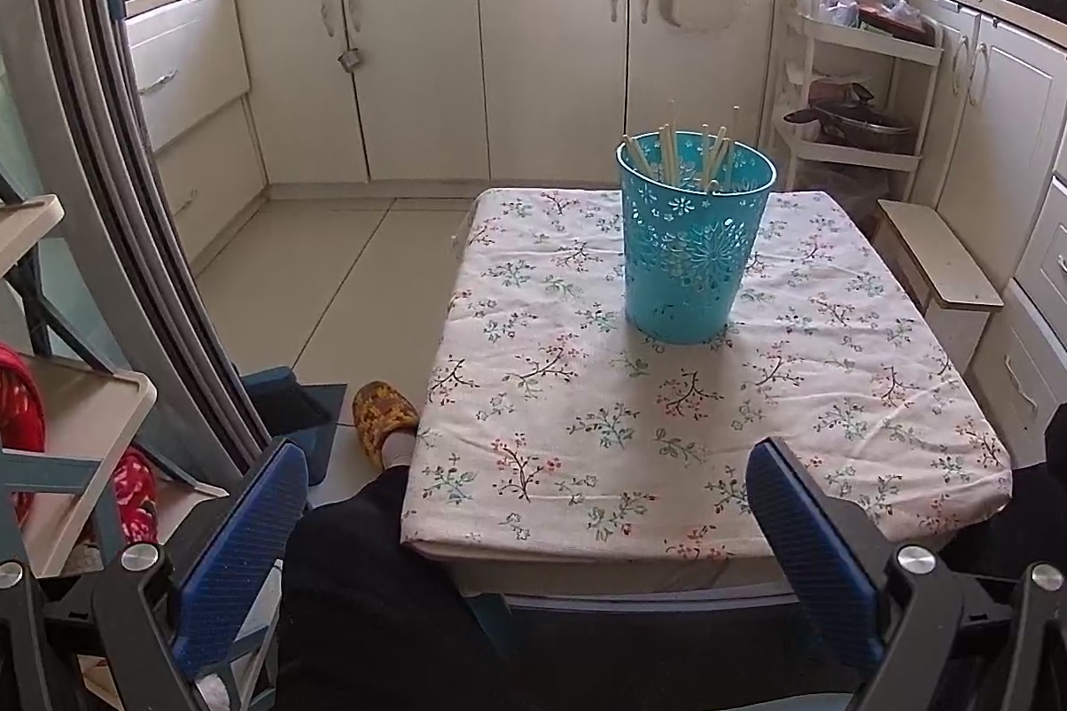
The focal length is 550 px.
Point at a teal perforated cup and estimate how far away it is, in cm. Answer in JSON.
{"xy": [692, 244], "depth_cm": 41.0}
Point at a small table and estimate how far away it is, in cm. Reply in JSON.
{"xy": [527, 494], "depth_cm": 35.9}
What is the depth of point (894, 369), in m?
0.427
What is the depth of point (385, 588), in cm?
29.4
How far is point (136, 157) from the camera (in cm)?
37.7
